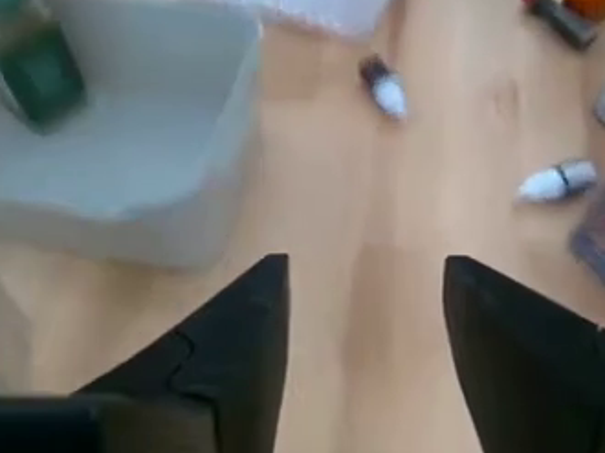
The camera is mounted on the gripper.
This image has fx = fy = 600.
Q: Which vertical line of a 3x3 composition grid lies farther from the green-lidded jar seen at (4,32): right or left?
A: Right
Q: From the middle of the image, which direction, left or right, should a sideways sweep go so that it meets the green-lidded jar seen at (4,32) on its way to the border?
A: Left
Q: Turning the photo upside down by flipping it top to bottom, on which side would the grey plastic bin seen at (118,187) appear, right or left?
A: Left
